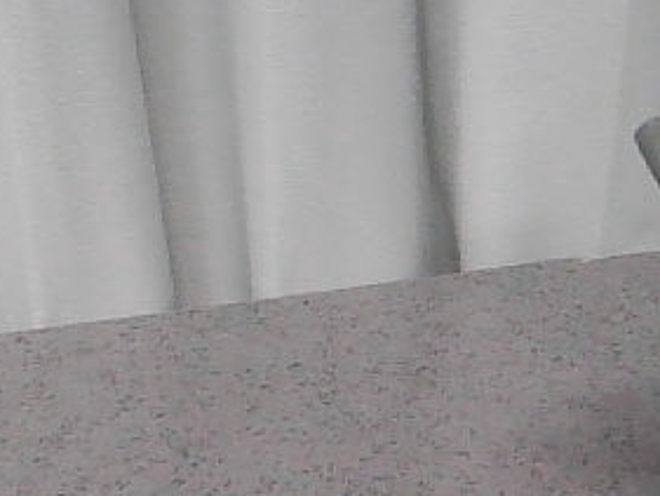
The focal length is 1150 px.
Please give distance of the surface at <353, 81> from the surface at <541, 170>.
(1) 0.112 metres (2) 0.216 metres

(1)

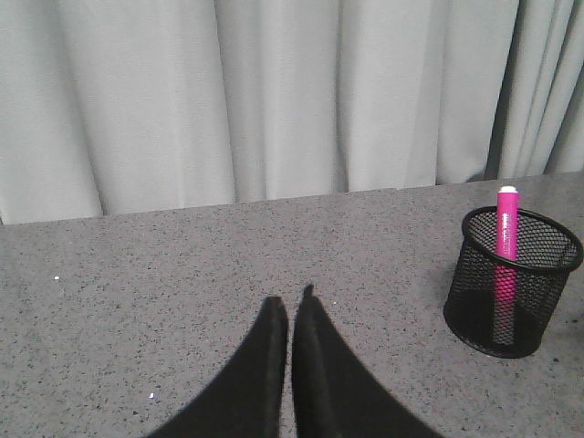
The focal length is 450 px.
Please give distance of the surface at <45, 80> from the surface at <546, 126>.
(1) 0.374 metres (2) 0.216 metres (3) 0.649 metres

(3)

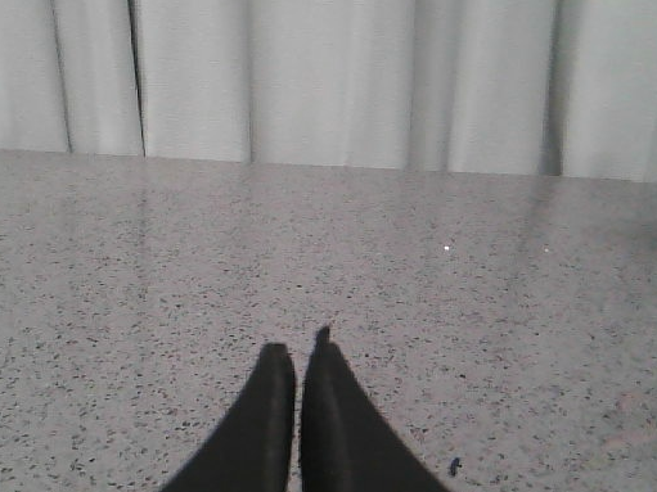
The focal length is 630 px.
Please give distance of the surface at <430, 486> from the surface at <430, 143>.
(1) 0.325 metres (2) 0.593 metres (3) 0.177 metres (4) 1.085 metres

(2)

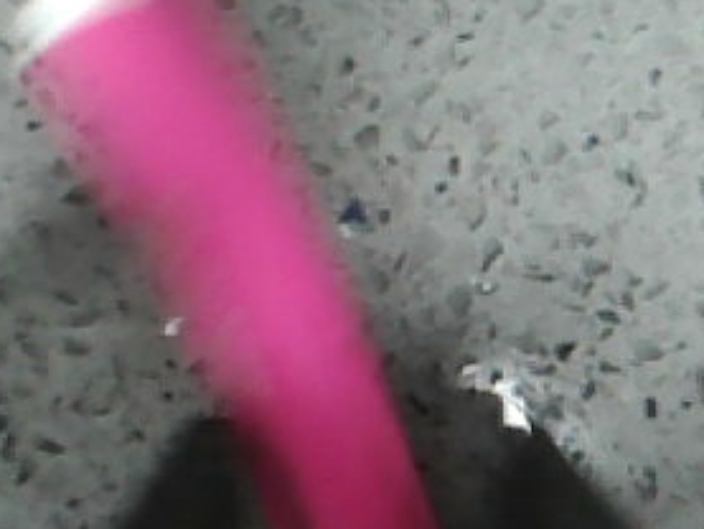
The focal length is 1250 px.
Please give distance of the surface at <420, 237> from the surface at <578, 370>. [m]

0.021 metres.

